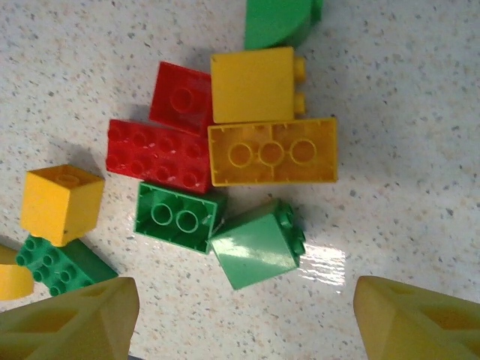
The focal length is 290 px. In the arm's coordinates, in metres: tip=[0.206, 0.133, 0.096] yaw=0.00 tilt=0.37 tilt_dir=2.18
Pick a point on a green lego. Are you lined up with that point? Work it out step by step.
Green lego: at (257, 245)
Where the gripper would land: (269, 233)
Error right in the image ≈ -0.006 m
Error up in the image ≈ -0.007 m
Image right, in the arm's axes = (cos(yaw), sin(yaw)) = (cos(0.00), sin(0.00)) = (1.000, 0.000)
Image up, in the arm's axes = (-sin(yaw), cos(yaw)) = (0.000, 1.000)
Move = error right · image right + error up · image up = -0.006 · (1.000, 0.000) + (-0.007) · (0.000, 1.000) = (-0.006, -0.007) m
Target = tip + move = (0.206, 0.133) + (-0.006, -0.007) = (0.200, 0.126) m
Distance to move = √((-0.006)² + (-0.007)²) = 0.009 m
Lined up (within 0.02 m)? 0.009 < 0.02, so yes
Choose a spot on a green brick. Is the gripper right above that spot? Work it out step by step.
Green brick: at (178, 217)
Where the gripper would land: (269, 233)
Error right in the image ≈ -0.053 m
Error up in the image ≈ 0.004 m
Image right, in the arm's axes = (cos(yaw), sin(yaw)) = (cos(0.00), sin(0.00)) = (1.000, 0.000)
Image up, in the arm's axes = (-sin(yaw), cos(yaw)) = (0.000, 1.000)
Move = error right · image right + error up · image up = -0.053 · (1.000, 0.000) + 0.004 · (0.000, 1.000) = (-0.053, 0.004) m
Target = tip + move = (0.206, 0.133) + (-0.053, 0.004) = (0.153, 0.137) m
Distance to move = √((-0.053)² + 0.004²) = 0.053 m
Lined up (within 0.02 m)? 0.053 ≥ 0.02, so no
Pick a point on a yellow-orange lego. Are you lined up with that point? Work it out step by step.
Yellow-orange lego: at (294, 151)
Where the gripper would land: (269, 233)
Error right in the image ≈ 0.011 m
Error up in the image ≈ 0.041 m
Image right, in the arm's axes = (cos(yaw), sin(yaw)) = (cos(0.00), sin(0.00)) = (1.000, 0.000)
Image up, in the arm's axes = (-sin(yaw), cos(yaw)) = (0.000, 1.000)
Move = error right · image right + error up · image up = 0.011 · (1.000, 0.000) + 0.041 · (0.000, 1.000) = (0.011, 0.041) m
Target = tip + move = (0.206, 0.133) + (0.011, 0.041) = (0.217, 0.174) m
Distance to move = √(0.011² + 0.041²) = 0.042 m
Lined up (within 0.02 m)? 0.042 ≥ 0.02, so no
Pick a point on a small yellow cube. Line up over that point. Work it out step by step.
Small yellow cube: at (62, 195)
Where the gripper would land: (269, 233)
Error right in the image ≈ -0.121 m
Error up in the image ≈ 0.016 m
Image right, in the arm's axes = (cos(yaw), sin(yaw)) = (cos(0.00), sin(0.00)) = (1.000, 0.000)
Image up, in the arm's axes = (-sin(yaw), cos(yaw)) = (0.000, 1.000)
Move = error right · image right + error up · image up = -0.121 · (1.000, 0.000) + 0.016 · (0.000, 1.000) = (-0.121, 0.016) m
Target = tip + move = (0.206, 0.133) + (-0.121, 0.016) = (0.085, 0.149) m
Distance to move = √((-0.121)² + 0.016²) = 0.122 m
Lined up before the move (within 0.02 m)? 0.122 ≥ 0.02, so no
